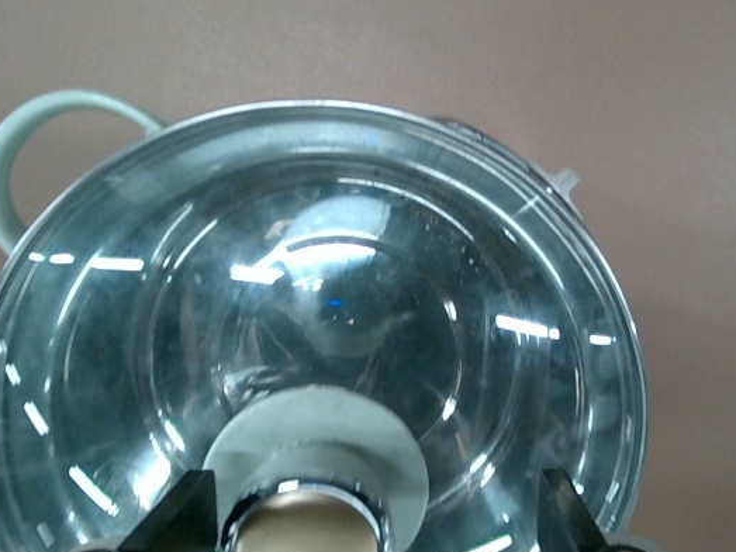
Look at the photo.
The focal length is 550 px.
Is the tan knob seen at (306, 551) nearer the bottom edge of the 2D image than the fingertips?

Yes.

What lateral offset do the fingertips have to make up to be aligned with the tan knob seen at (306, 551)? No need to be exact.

From here, 2 centimeters left.

